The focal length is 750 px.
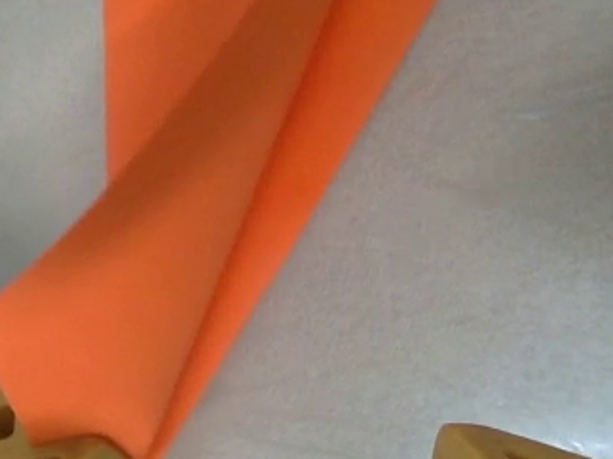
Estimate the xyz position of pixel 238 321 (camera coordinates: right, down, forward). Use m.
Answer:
(-0.016, 0.021, 0.169)

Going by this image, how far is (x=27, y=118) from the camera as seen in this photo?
19.1 centimetres

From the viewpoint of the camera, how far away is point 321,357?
0.162 meters

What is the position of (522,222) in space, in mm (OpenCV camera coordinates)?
(34, -1, 127)

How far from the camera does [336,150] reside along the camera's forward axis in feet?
0.459

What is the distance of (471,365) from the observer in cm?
14.2

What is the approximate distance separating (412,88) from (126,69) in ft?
0.224

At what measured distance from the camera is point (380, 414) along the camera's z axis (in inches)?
6.22

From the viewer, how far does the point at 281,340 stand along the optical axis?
0.166 metres

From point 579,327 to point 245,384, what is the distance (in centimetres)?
7.9

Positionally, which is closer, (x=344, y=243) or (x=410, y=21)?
(x=410, y=21)

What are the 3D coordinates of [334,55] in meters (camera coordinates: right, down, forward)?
(0.005, -0.030, 0.129)

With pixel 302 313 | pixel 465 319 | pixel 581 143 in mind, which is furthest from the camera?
pixel 302 313

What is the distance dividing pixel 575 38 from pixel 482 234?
3.5cm

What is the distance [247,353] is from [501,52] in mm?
89

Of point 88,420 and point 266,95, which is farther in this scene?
point 88,420

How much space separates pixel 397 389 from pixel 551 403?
2.9cm

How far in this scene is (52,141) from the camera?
0.188m

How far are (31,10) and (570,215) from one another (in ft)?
0.430

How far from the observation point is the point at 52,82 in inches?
7.09

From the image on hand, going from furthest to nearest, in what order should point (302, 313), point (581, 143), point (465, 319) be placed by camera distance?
point (302, 313) → point (465, 319) → point (581, 143)

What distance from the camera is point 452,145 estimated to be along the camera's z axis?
0.129 metres

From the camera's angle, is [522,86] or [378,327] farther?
[378,327]
